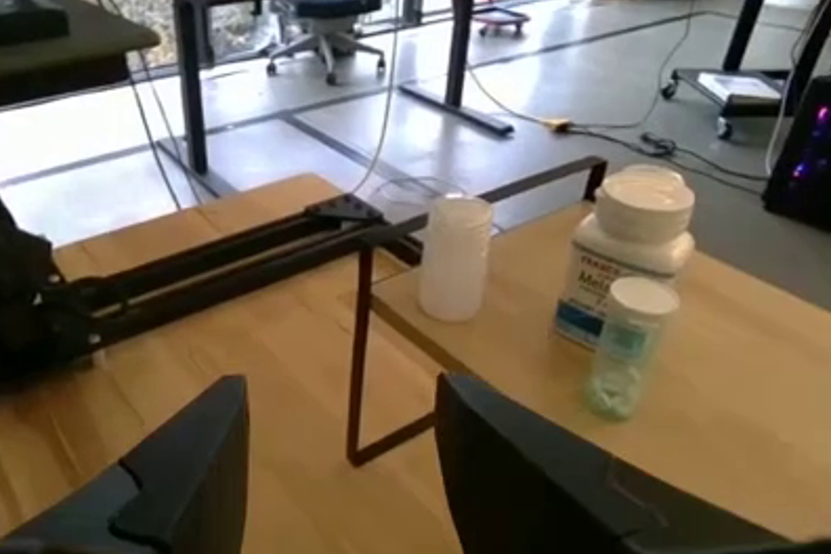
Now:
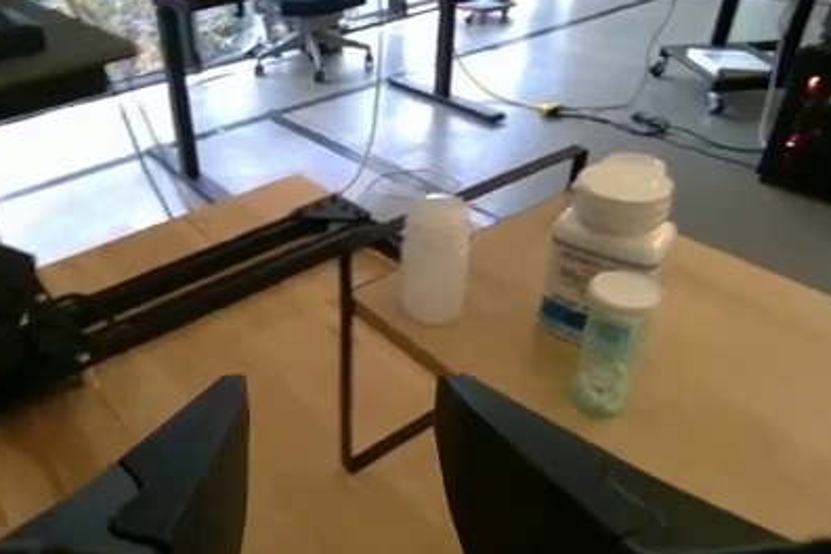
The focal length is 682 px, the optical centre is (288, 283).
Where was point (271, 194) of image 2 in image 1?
[281, 191]
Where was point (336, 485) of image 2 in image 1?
[341, 478]
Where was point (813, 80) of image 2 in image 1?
[822, 111]
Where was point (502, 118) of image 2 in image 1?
[511, 131]
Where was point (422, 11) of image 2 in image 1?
[437, 20]
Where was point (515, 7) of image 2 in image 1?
[529, 22]
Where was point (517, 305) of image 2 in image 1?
[532, 308]
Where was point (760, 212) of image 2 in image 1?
[763, 239]
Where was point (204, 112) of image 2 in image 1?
[214, 108]
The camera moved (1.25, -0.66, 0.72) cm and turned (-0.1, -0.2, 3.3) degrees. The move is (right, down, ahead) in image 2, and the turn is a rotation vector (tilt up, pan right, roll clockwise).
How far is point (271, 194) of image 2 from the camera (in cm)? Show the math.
In image 1: (281, 191)
Lens distortion: small
With the camera's turn undone = (281, 191) rotated by (0.1, 0.2, -3.3) degrees = (278, 190)
Shift in x = 278 - 271 = 7 px, too small to triangulate
Estimated depth ≈ 80.2 cm
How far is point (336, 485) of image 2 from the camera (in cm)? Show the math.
In image 1: (341, 478)
Lens distortion: small
With the camera's turn undone = (341, 478) rotated by (0.1, 0.2, -3.3) degrees = (354, 473)
Shift in x = 354 - 336 = 18 px
Pixels from centre = 354 - 288 = 66 px
Depth = (focal length * move right - pixels from centre * move ahead) / shift = (682 * 1.25 - 66 * 0.72) / 18 = (852.5 - 47.52) / 18 = 804.98 / 18 = 44.7 cm
